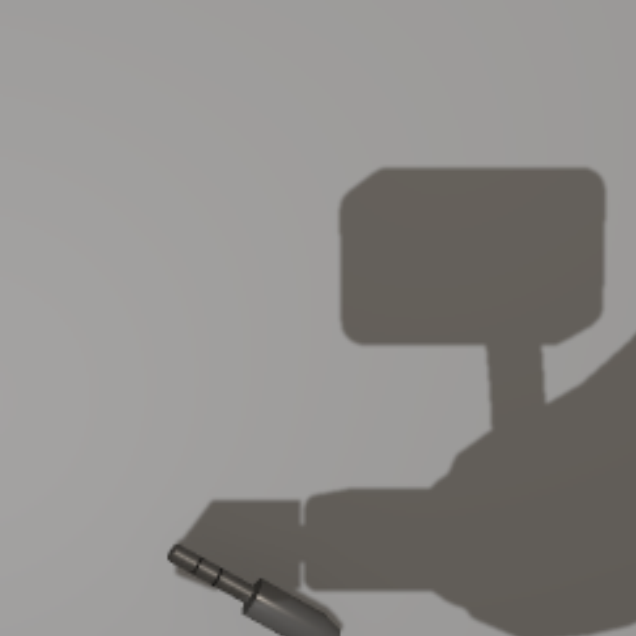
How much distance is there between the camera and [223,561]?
263 millimetres

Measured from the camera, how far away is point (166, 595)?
0.259 meters

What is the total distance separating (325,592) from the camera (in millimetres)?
268

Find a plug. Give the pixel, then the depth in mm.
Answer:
(265,603), 252 mm

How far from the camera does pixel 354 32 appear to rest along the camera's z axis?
27.5 cm

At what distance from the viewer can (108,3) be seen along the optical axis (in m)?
0.263
